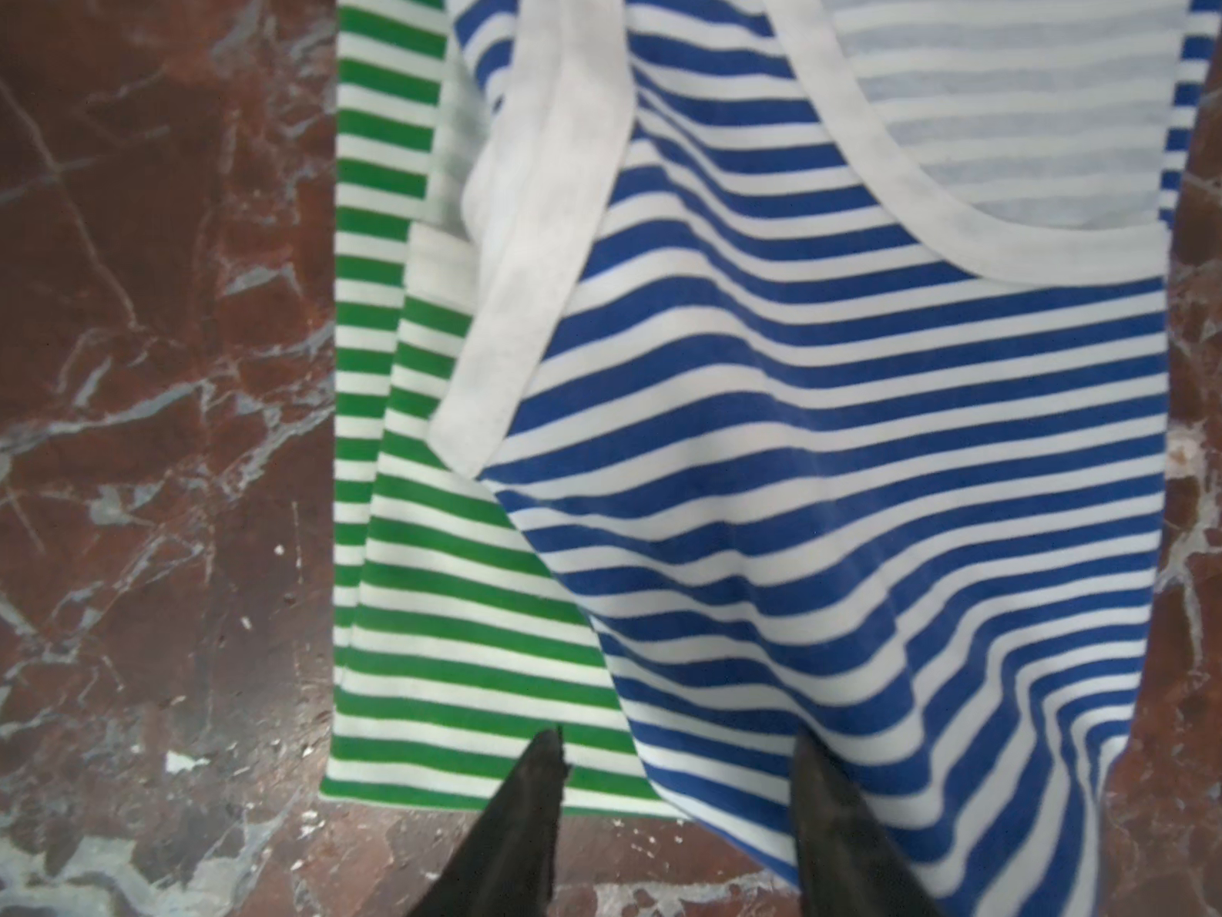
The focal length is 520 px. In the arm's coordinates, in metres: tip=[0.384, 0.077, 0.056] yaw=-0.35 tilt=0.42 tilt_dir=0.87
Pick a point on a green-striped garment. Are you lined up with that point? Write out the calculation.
Green-striped garment: pixel (468, 661)
Where the gripper would land: (647, 643)
Offset right in the image: about -0.044 m
Offset up in the image: about 0.002 m
Image right, in the arm's axes = (cos(yaw), sin(yaw)) = (cos(-0.35), sin(-0.35)) = (0.939, -0.343)
Image up, in the arm's axes = (-sin(yaw), cos(yaw)) = (0.343, 0.939)
Move = offset right * image right + offset up * image up = -0.044 * (0.939, -0.343) + 0.002 * (0.343, 0.939) = (-0.041, 0.017) m
New position = tip + move = (0.384, 0.077) + (-0.041, 0.017) = (0.343, 0.094) m
Length of the move = sqrt((-0.041)^2 + 0.017^2) = 0.044 m
Lined up (within 0.02 m)? 0.044 >= 0.02, so no
